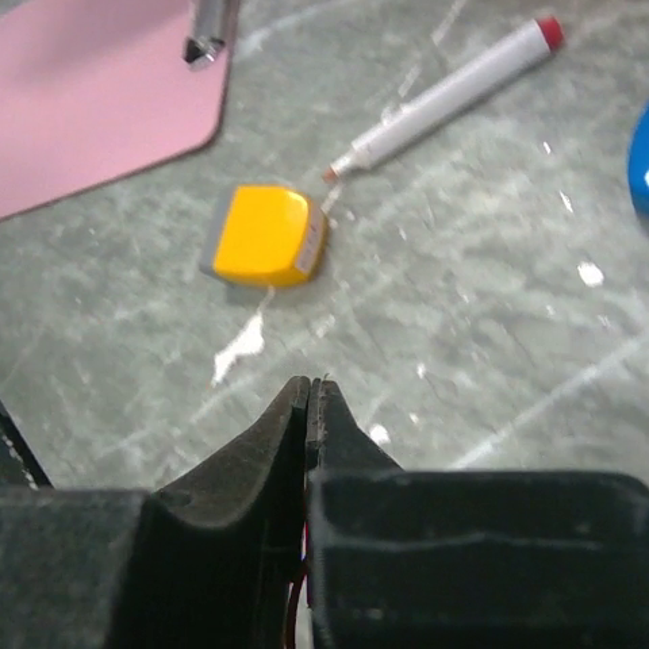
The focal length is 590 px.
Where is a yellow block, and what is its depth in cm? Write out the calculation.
Location: (262, 249)
Edges: (251, 284), (283, 187)
Apparent size = √((283 - 251)² + (284 - 187)²) = 102 px
Actual size ≈ 4.5 cm
Depth = focal length · actual size / apparent size = 590 · 4.5 / 102 = 26.0 cm
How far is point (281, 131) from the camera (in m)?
0.298
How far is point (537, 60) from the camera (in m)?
0.232
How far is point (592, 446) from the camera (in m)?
0.186
